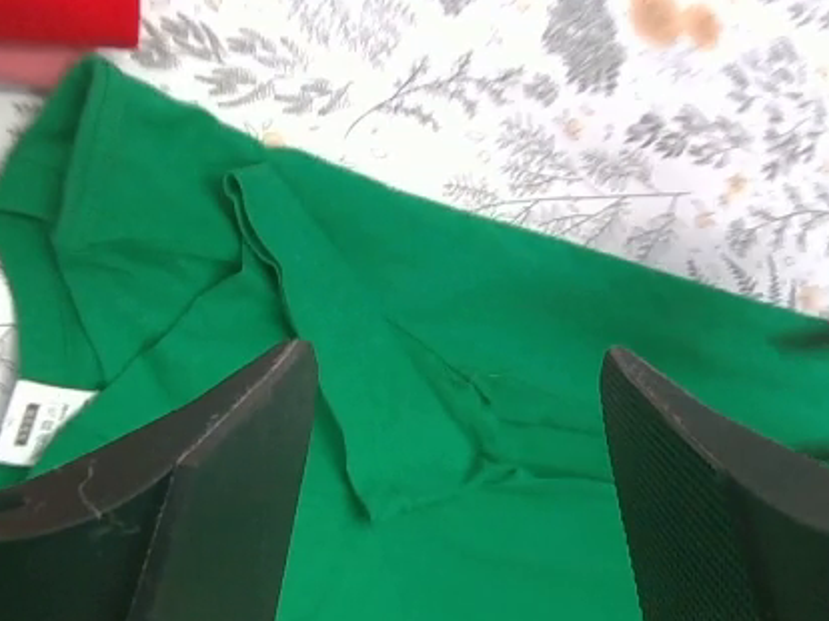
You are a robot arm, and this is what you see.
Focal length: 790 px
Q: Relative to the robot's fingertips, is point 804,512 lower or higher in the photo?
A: lower
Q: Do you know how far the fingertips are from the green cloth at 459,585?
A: 25.5 cm
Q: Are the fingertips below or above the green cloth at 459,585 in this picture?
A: above
